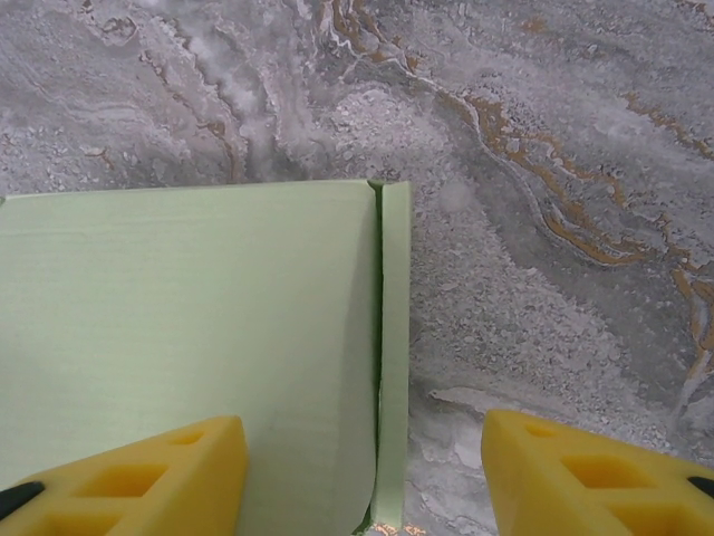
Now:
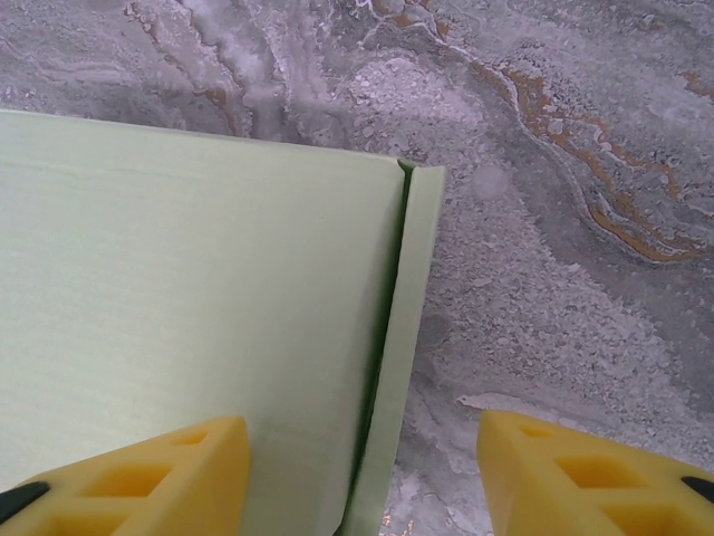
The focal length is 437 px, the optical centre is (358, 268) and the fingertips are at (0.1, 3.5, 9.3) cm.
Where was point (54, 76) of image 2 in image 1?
[79, 115]
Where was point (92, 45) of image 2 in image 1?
[111, 87]
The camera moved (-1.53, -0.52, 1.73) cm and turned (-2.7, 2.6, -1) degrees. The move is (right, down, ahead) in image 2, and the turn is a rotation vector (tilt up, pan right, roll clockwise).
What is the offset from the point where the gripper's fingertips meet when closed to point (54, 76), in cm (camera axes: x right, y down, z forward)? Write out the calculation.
In image 1: (79, 115)
Lens distortion: small
Corrected for the turn = (79, 115) rotated by (2.7, -2.6, 1) degrees = (48, 81)
Shift in x = 48 - 54 = -6 px, too small to triangulate
Estimated depth ≈ 19.5 cm
Right of the camera ≈ -13.8 cm
Down from the camera ≈ -8.7 cm
Offset = (right, down, depth) - fingertips = (-13.8, -8.7, 19.5) - (0.1, 3.5, 9.3) = (-13.9, -12.2, 10.2) cm
Is that point where the fingertips would close? no
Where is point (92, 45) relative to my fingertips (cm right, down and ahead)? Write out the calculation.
In image 1: (111, 87)
Lens distortion: small
Corrected for the turn = (111, 87) rotated by (2.7, -2.6, 1) degrees = (82, 52)
Shift in x = 82 - 92 = -10 px
Pixels from centre = 82 - 358 = -276 px
Depth = (focal length × move right - pixels from centre × move ahead) / shift = (437 × (-1.53) - (-276) × 1.73) / (-10) = (-668.61 - (-477.48)) / (-10) = -191.13 / (-10) = 19.1 cm
Right of the camera ≈ -11.8 cm
Down from the camera ≈ -9.8 cm
Offset = (right, down, depth) - fingertips = (-11.8, -9.8, 19.1) - (0.1, 3.5, 9.3) = (-11.9, -13.3, 9.8) cm
Is that point where the fingertips would close? no
